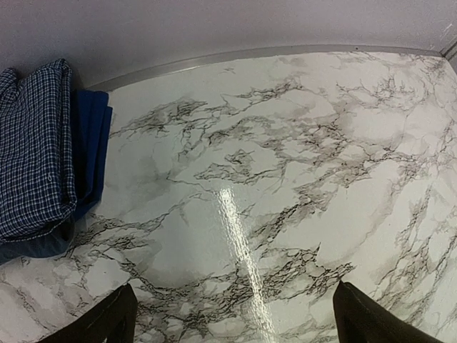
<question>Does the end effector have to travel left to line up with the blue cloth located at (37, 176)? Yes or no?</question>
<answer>yes</answer>
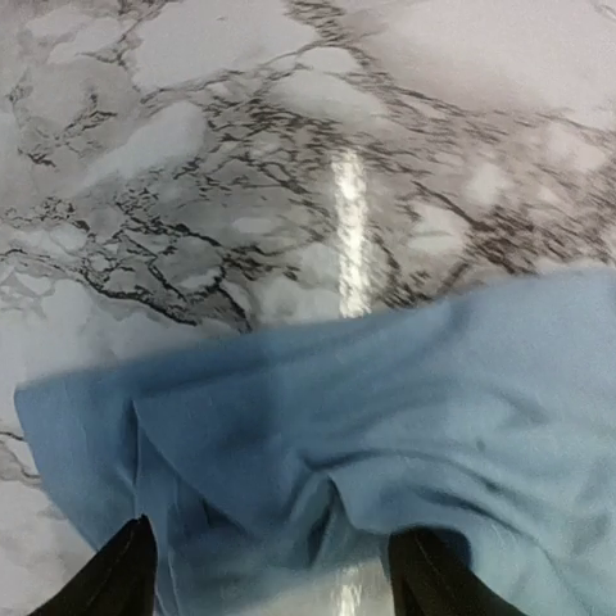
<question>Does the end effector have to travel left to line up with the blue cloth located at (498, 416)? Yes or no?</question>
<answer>no</answer>
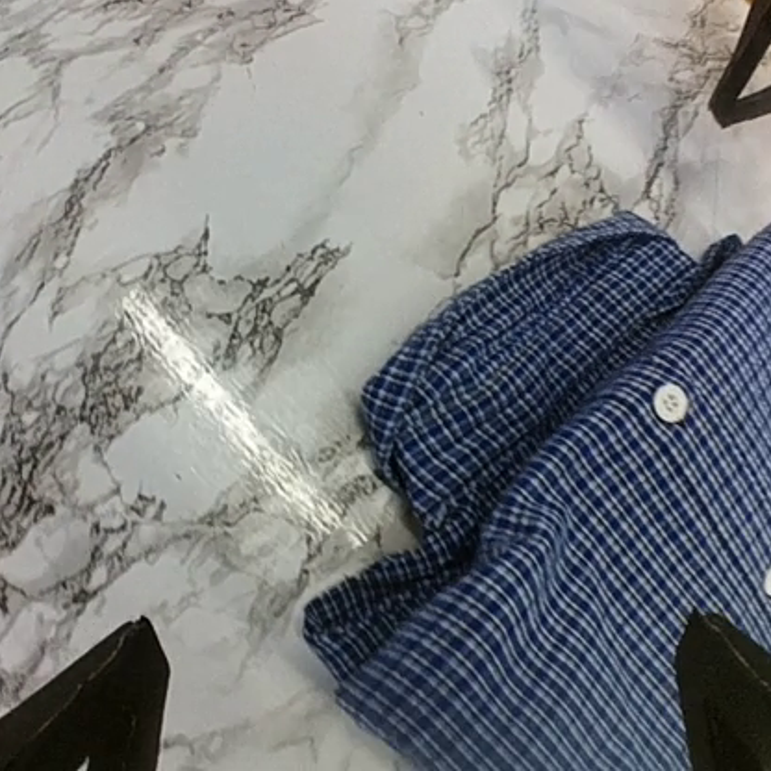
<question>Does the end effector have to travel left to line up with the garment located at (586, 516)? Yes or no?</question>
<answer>no</answer>
